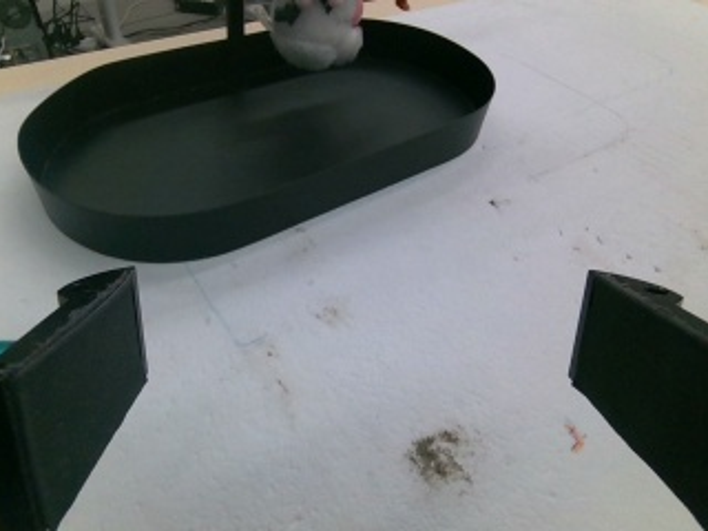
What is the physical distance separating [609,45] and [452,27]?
0.149 metres

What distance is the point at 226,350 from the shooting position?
198mm

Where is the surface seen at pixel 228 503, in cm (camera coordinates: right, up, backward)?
(-4.2, -8.1, -15.9)

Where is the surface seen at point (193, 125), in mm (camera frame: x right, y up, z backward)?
(-104, 91, -301)

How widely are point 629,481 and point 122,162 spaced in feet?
0.938

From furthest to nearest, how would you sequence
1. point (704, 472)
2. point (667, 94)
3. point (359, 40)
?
point (667, 94)
point (359, 40)
point (704, 472)

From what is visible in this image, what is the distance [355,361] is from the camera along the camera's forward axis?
0.667 ft

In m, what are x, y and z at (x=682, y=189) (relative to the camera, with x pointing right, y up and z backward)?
(0.206, 0.048, -0.321)

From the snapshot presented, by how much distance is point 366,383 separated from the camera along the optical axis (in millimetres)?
197

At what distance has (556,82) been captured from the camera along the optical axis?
1.332 feet

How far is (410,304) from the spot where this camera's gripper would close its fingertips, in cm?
11.8

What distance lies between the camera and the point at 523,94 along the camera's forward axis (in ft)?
1.265

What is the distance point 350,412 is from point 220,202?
0.136 m

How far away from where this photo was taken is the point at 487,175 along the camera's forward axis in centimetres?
30.6

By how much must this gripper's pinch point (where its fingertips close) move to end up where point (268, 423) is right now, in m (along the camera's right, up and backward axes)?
(-0.031, -0.052, -0.066)

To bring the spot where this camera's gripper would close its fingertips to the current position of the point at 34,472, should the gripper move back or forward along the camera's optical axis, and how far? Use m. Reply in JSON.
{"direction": "back", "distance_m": 0.058}

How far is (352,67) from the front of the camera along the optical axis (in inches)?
14.96

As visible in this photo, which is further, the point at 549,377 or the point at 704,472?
the point at 549,377

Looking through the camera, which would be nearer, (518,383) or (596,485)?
(596,485)

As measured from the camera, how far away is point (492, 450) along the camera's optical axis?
0.608ft

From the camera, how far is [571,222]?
0.284 m

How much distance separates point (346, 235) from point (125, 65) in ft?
0.588

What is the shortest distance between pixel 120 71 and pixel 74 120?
4.2 centimetres

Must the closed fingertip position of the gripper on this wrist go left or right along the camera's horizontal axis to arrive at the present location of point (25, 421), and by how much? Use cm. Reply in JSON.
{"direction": "left", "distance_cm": 3.9}

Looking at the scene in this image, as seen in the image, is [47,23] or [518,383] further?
[47,23]

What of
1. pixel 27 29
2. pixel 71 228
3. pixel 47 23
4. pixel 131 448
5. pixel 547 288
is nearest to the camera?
pixel 131 448

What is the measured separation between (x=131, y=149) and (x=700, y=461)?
11.47 inches
